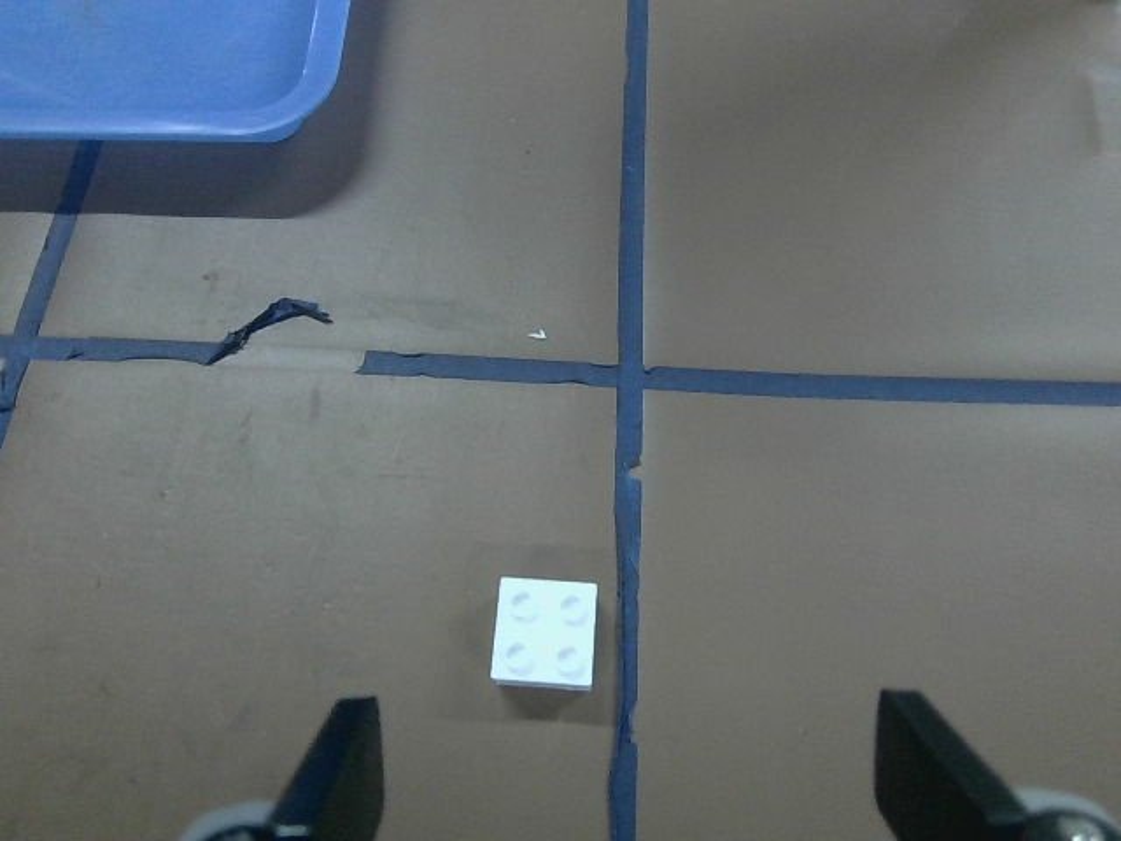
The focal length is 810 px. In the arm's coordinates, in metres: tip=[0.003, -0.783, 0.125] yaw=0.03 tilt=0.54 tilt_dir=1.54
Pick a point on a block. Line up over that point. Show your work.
Block: at (547, 617)
Where the gripper would land: (594, 744)
Offset right in the picture ≈ -0.015 m
Offset up in the picture ≈ 0.035 m
Picture right, in the arm's axes = (cos(yaw), sin(yaw)) = (cos(0.03), sin(0.03)) = (1.000, 0.030)
Picture up, in the arm's axes = (-sin(yaw), cos(yaw)) = (-0.030, 1.000)
Move = offset right · picture right + offset up · picture up = -0.015 · (1.000, 0.030) + 0.035 · (-0.030, 1.000) = (-0.016, 0.035) m
New position = tip + move = (0.003, -0.783) + (-0.016, 0.035) = (-0.013, -0.748) m
Distance to move = √((-0.016)² + 0.035²) = 0.038 m
Lined up already (within 0.02 m)? 0.038 ≥ 0.02, so no
